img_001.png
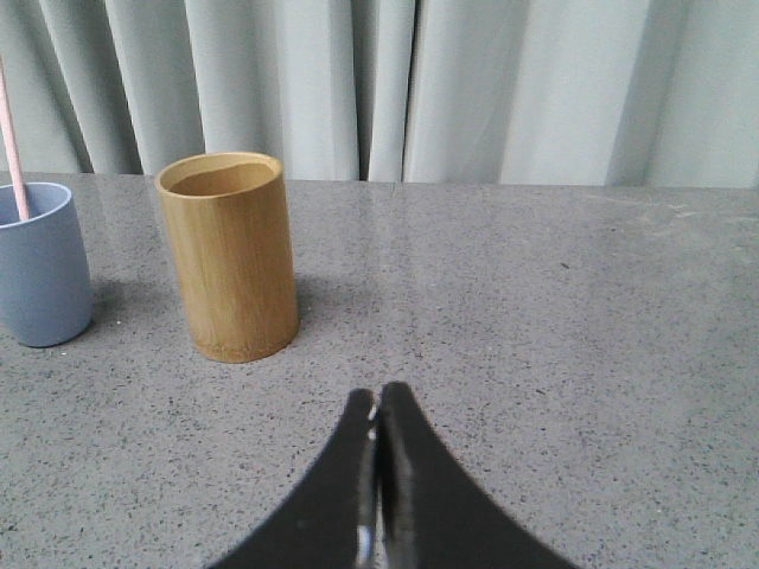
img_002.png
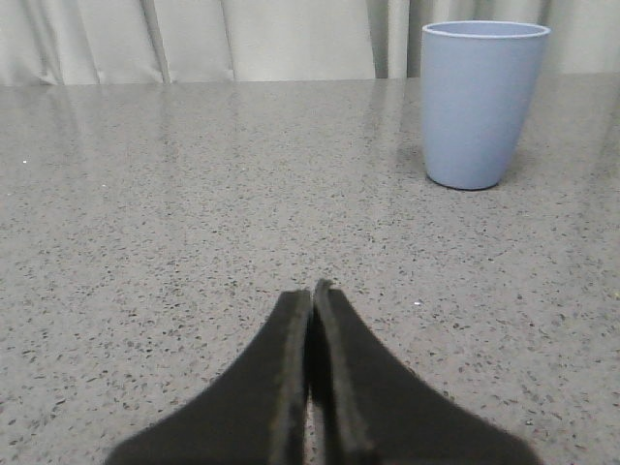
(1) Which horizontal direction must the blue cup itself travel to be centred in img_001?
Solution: right
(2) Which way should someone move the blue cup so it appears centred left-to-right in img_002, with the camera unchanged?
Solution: left
